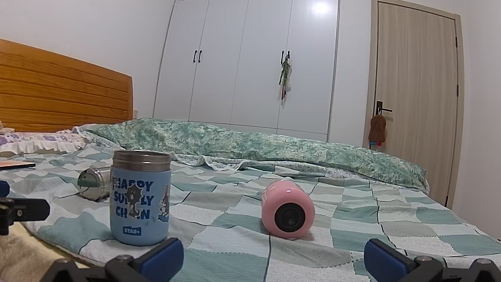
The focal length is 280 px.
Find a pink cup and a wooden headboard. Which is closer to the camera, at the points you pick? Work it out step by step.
Pink cup: at (287, 209), depth ≈ 40.4 cm
Wooden headboard: at (51, 78), depth ≈ 122.6 cm
Compare the depths: 40.4 < 122.6
Closer to the camera: pink cup
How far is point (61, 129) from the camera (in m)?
1.389
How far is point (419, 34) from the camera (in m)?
2.060
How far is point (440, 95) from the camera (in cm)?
208.7
